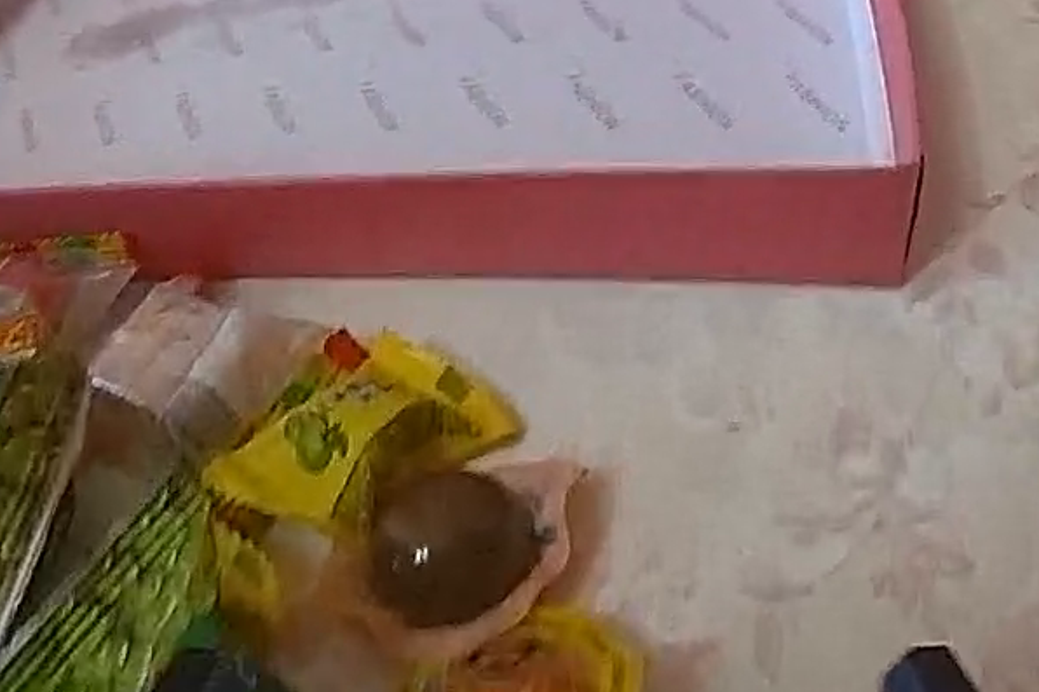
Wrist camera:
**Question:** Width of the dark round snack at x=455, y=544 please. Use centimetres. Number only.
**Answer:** 2.8

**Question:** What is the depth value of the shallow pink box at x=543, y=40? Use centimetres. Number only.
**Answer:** 26.9

